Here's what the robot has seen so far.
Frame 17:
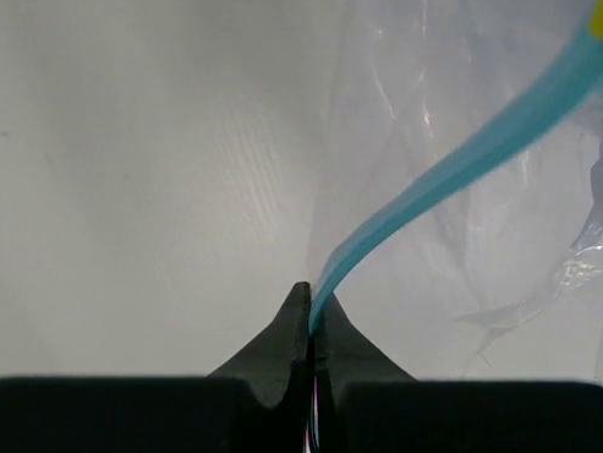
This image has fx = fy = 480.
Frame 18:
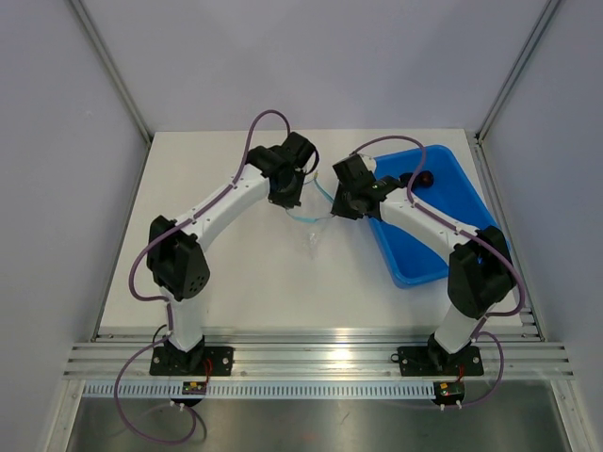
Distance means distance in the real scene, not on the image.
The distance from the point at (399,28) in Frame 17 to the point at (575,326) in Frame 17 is 9 in.
